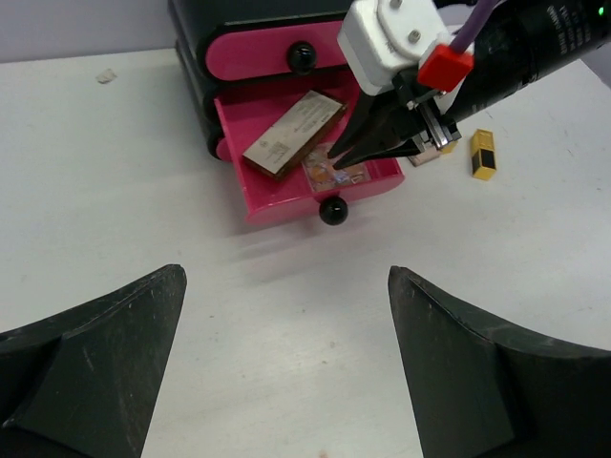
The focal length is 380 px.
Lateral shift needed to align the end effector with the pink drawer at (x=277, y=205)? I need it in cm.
Left 1.6 cm.
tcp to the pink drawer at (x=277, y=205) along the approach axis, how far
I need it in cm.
16.8 cm.
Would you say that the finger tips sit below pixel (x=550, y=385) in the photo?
No.
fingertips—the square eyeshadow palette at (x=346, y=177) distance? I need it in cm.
27.8 cm.
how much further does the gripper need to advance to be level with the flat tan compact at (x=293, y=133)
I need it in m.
0.262 m.
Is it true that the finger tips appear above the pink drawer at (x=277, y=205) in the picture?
No.
